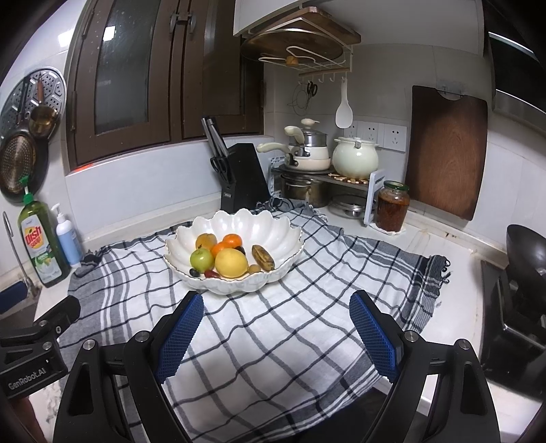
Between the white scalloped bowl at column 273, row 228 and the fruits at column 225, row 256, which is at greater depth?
the white scalloped bowl
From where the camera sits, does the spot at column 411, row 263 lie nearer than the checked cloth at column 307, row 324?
nope
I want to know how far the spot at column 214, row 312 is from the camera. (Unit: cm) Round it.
32 cm
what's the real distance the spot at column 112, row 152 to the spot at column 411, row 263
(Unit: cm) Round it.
90 cm
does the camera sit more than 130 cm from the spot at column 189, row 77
nope
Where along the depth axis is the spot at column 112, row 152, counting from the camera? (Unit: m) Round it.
0.47 m
